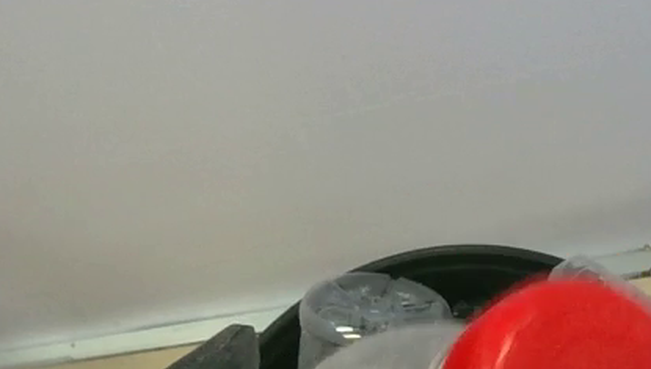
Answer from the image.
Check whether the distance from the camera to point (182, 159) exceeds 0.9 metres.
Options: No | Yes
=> No
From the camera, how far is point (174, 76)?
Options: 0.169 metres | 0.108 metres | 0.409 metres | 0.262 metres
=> 0.409 metres
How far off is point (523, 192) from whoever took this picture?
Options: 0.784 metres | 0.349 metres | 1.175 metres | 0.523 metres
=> 0.523 metres
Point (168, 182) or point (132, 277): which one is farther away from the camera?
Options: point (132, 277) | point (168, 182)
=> point (132, 277)
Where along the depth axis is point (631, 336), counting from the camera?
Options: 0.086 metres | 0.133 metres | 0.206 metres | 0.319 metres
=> 0.086 metres
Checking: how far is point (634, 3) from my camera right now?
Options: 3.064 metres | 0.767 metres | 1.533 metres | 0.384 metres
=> 0.384 metres
